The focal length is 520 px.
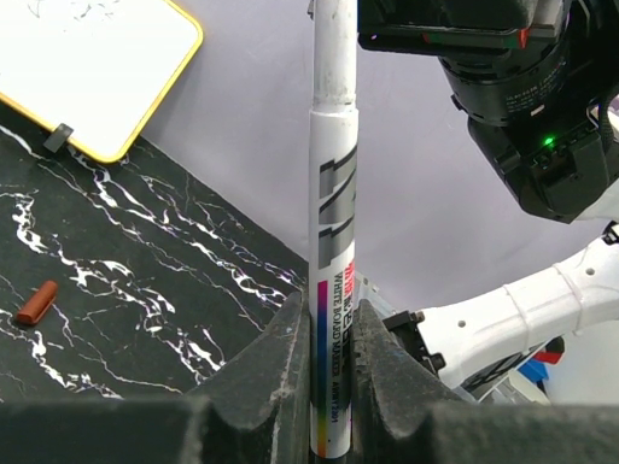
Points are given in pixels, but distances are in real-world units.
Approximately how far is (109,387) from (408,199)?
44.2cm

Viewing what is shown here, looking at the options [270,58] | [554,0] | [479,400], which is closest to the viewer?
[554,0]

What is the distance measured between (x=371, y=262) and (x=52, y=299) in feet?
1.468

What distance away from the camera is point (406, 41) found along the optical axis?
6.31 inches

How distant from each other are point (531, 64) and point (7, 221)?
42.0 centimetres

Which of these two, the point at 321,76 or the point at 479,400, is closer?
the point at 321,76

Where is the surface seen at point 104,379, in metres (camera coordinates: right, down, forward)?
(-0.158, 0.114, 0.407)

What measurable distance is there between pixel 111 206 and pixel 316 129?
1.582 ft

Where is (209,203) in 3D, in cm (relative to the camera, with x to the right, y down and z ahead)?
(-12.3, -3.6, 65.8)

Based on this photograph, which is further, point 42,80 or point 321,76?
point 42,80

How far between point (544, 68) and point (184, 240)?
17.35 inches

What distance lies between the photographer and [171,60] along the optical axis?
0.595 m

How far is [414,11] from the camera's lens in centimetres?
14.5

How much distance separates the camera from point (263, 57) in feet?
2.079

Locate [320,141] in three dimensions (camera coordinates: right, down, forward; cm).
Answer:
(0.2, -1.8, 10.3)

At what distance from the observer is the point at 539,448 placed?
31 mm

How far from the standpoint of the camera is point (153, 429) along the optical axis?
0.109 feet

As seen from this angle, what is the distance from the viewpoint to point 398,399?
0.077 metres

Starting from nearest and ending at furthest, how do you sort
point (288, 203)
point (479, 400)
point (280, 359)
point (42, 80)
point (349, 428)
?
point (280, 359) < point (349, 428) < point (42, 80) < point (288, 203) < point (479, 400)

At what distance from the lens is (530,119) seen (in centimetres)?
25.3

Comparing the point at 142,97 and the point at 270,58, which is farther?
the point at 270,58

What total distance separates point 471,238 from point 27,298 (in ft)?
1.761

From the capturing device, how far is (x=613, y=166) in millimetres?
281
